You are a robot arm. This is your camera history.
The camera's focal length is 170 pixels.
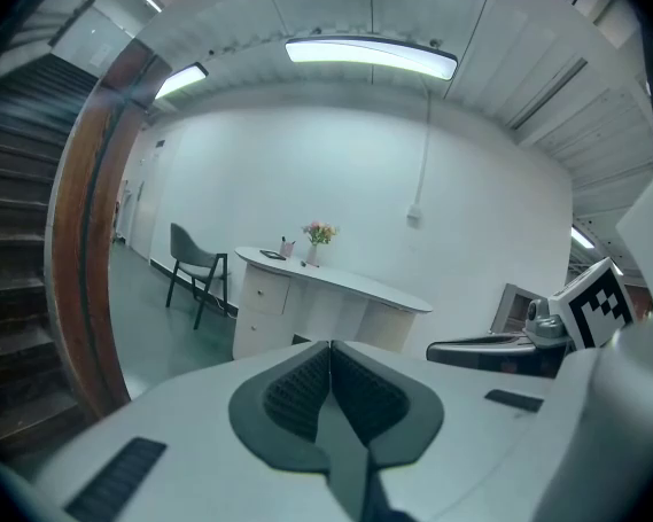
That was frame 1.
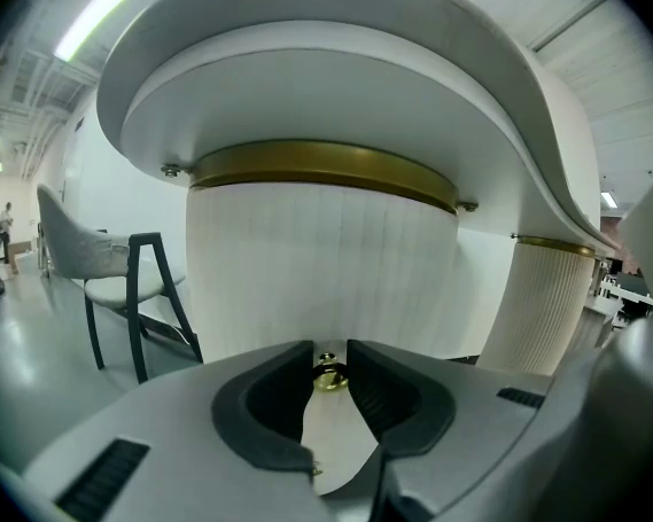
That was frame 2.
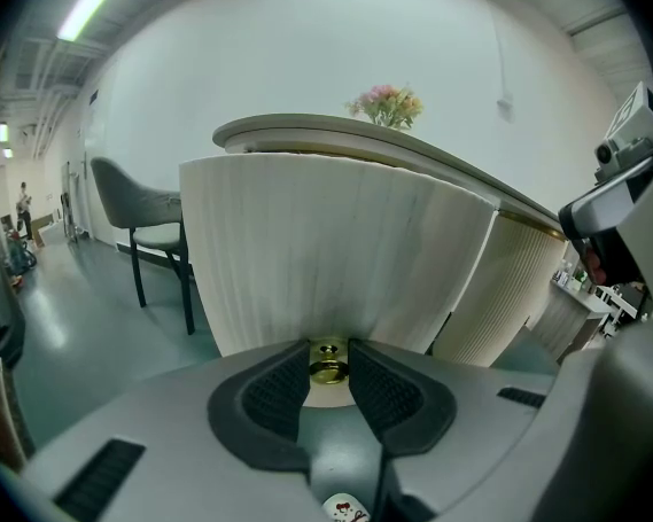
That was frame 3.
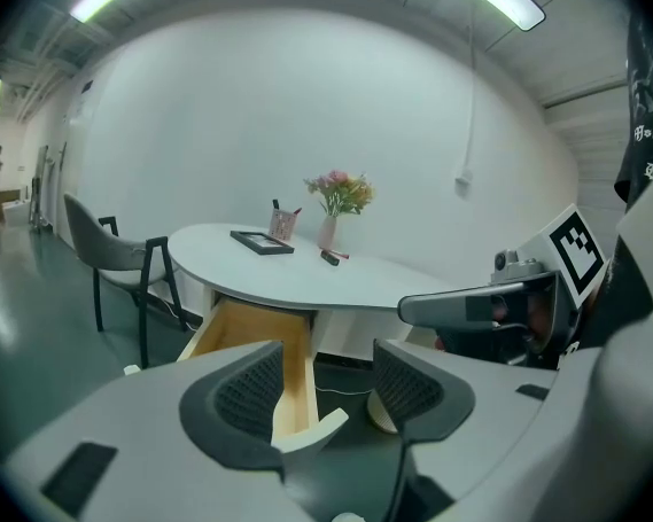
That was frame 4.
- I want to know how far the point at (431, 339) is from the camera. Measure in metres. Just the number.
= 0.59
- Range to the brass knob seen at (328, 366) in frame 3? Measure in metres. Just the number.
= 0.10
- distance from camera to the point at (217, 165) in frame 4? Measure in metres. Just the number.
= 0.76
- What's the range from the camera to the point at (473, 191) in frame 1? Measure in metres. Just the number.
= 1.15
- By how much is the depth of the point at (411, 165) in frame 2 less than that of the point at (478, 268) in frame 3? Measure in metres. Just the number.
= 0.48
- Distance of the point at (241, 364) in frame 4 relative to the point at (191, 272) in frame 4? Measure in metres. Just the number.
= 0.24
